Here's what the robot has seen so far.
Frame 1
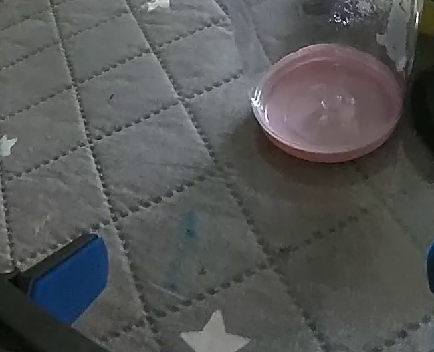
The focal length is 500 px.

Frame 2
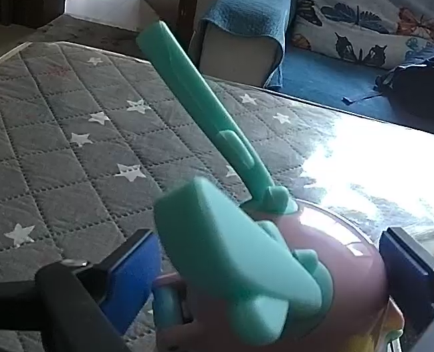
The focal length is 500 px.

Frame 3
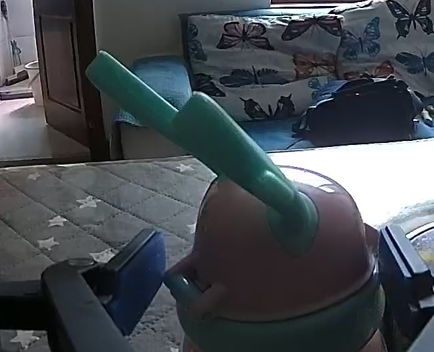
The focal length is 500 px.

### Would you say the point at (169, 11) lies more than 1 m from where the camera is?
Yes

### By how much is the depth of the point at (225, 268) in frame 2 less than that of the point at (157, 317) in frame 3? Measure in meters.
0.312

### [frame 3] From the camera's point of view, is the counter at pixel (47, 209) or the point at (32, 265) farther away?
counter at pixel (47, 209)

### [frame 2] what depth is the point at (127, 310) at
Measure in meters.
0.116

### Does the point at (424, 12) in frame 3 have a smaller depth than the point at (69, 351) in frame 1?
No

